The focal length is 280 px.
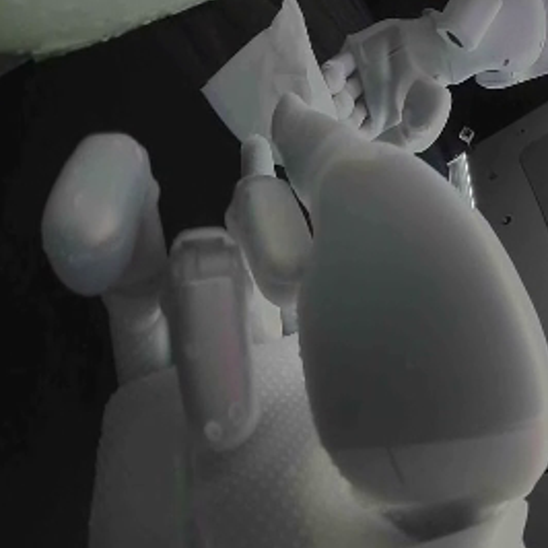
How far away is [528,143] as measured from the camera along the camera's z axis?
60.90 inches

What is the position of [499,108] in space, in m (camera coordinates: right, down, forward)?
(2.181, -1.229, 1.865)

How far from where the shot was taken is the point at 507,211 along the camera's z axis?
1.502 m

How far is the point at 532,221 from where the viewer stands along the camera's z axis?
1273 mm

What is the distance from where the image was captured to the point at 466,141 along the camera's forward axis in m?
2.217

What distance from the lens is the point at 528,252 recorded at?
4.010ft

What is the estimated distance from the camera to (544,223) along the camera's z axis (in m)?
1.178

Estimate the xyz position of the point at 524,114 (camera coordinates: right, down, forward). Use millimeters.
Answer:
(2385, -1142, 1718)

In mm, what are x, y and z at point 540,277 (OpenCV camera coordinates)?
(1475, 98, 1092)

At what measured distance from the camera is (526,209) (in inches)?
53.19

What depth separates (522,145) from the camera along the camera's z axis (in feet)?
5.258

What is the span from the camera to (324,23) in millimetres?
1275

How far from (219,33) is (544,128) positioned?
257.2cm
